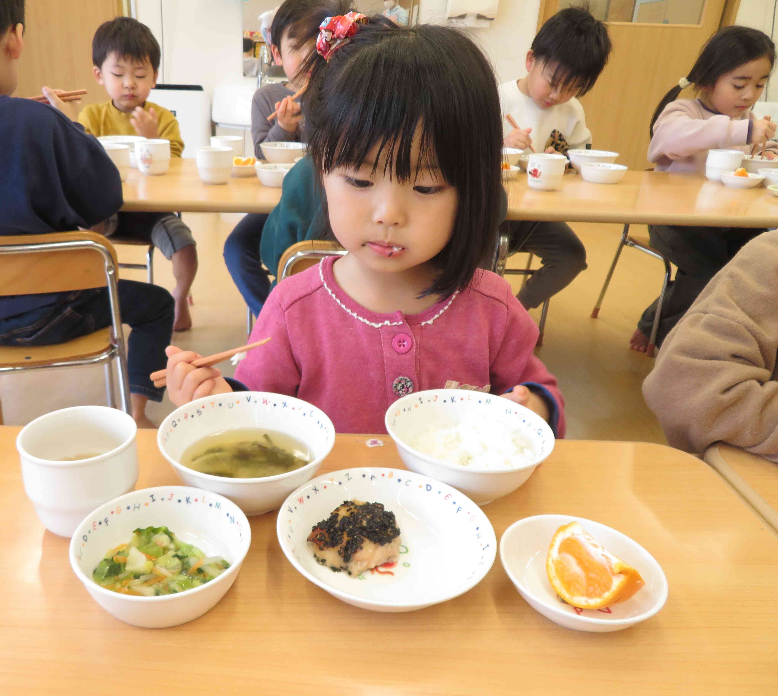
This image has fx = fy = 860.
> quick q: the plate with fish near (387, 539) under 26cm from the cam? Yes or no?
no
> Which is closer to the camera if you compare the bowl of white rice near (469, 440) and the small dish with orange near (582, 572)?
the small dish with orange
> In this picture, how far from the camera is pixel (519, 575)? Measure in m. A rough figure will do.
0.58m
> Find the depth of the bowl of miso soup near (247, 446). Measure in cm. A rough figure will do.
69cm
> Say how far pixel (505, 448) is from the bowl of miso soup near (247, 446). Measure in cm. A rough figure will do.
21cm
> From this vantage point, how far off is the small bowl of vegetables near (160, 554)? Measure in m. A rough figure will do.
0.56m
